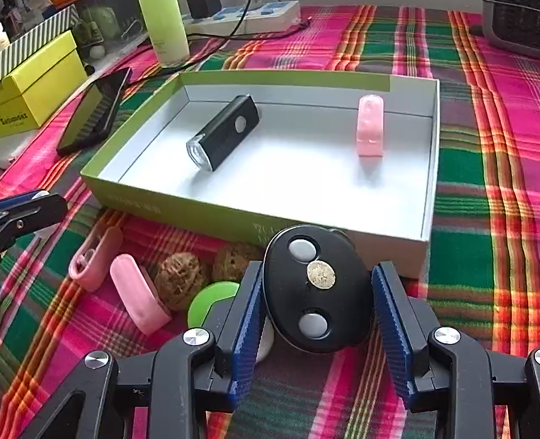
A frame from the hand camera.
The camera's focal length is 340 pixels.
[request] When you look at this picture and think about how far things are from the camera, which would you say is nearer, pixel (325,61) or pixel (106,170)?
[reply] pixel (106,170)
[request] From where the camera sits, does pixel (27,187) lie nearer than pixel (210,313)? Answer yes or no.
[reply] no
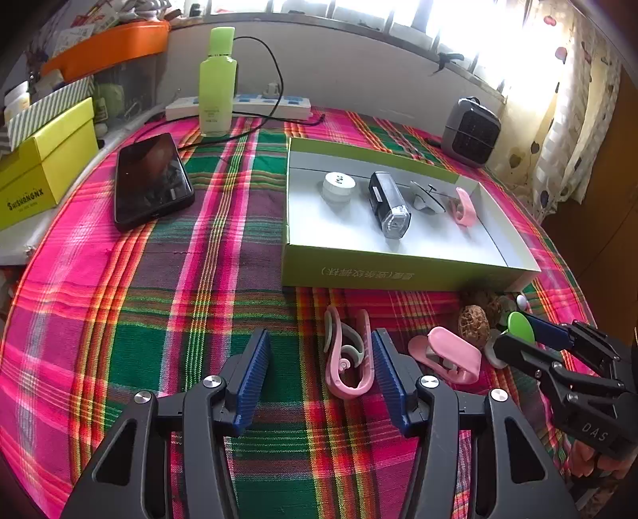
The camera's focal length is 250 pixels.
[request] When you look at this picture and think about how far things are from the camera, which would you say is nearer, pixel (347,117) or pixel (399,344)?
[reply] pixel (399,344)
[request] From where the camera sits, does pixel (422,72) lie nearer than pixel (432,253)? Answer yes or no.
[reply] no
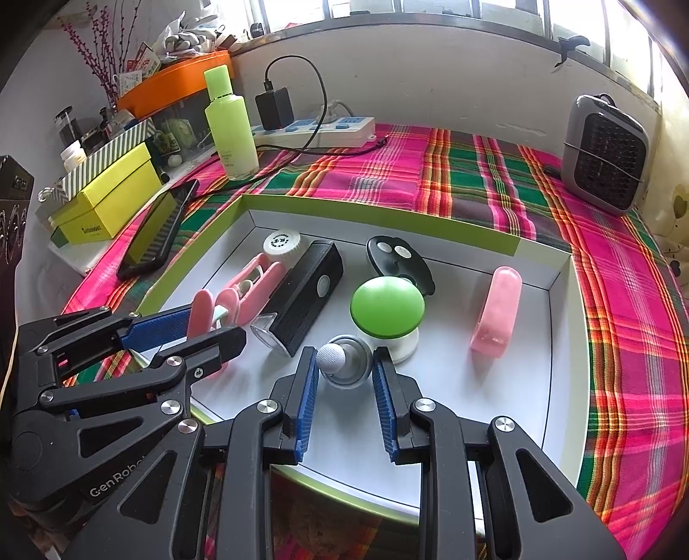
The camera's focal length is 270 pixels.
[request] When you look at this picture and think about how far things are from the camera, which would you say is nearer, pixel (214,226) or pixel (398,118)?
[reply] pixel (214,226)
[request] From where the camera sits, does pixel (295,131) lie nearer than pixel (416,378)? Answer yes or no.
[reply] no
